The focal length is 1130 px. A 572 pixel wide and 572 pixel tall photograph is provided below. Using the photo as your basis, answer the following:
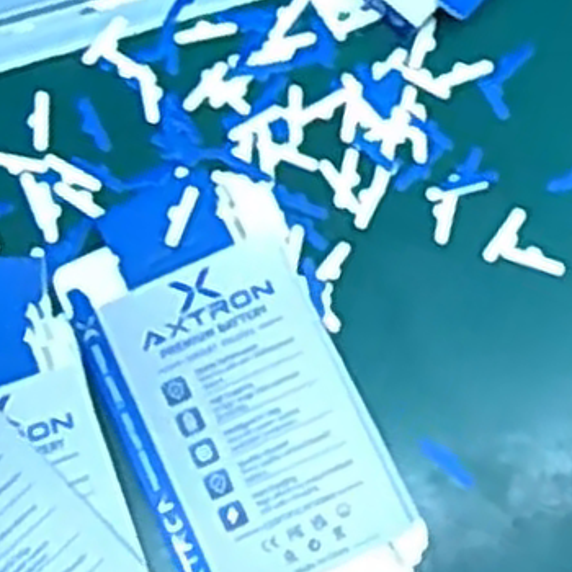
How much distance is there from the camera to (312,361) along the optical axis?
0.45 m

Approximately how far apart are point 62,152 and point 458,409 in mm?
196

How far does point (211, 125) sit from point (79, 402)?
13.2cm

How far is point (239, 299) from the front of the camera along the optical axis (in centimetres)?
45.4

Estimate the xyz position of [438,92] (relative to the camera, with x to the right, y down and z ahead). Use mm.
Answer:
(65, -82, 495)

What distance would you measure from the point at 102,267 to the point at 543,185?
0.19 metres

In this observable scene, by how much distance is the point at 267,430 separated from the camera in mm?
439

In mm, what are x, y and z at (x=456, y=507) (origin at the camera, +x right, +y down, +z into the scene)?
(67, 87, 440)

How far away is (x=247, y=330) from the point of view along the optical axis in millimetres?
451

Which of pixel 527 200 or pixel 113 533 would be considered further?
pixel 527 200

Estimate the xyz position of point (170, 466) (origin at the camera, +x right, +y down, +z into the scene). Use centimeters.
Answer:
(-4.5, 7.0, 43.3)

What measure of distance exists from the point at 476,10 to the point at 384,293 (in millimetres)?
133

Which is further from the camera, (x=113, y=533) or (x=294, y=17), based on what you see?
(x=294, y=17)

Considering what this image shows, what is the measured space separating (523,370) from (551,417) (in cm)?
2.2

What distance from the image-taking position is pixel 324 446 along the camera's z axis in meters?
0.44

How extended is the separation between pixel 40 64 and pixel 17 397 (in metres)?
0.15

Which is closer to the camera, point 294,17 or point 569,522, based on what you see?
point 569,522

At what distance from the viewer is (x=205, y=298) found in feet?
1.49

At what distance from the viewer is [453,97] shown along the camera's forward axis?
1.622 ft

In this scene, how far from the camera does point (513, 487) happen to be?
0.44m

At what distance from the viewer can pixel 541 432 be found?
45.2cm
